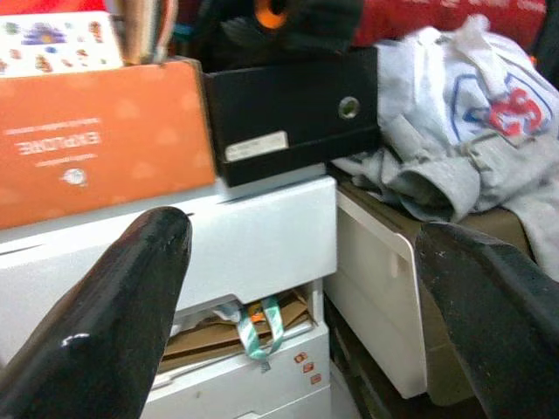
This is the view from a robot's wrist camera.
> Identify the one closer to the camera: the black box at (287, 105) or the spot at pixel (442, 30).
Looks like the black box at (287, 105).
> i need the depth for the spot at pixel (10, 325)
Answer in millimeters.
It's 355 mm away.
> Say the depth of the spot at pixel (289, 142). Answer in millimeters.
Depth: 389 mm.
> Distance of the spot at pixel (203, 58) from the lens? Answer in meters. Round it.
Looks like 0.39 m.
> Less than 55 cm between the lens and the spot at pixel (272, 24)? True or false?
true
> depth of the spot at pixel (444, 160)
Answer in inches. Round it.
The camera is 14 in from the spot at pixel (444, 160).
